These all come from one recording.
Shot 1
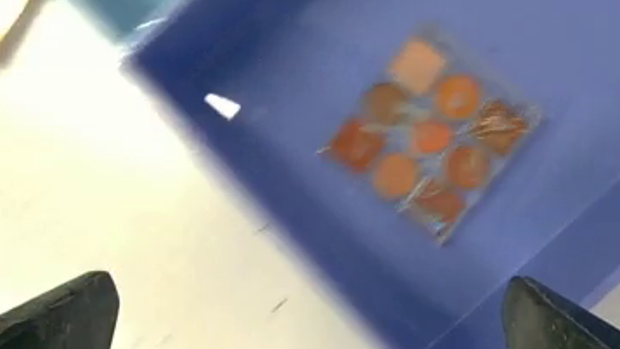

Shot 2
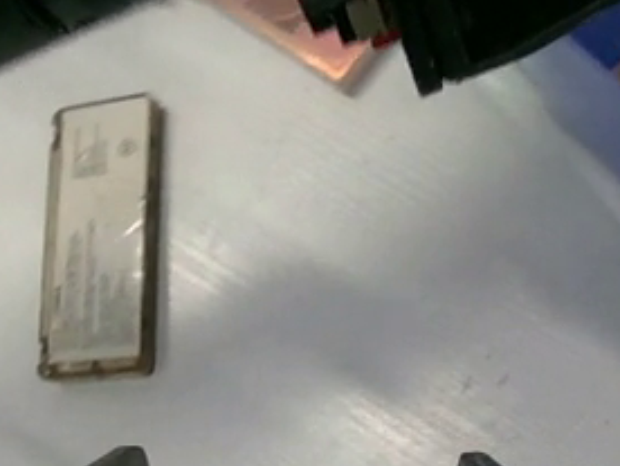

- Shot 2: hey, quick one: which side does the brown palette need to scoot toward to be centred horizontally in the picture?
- Right.
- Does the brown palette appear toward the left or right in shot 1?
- Right.
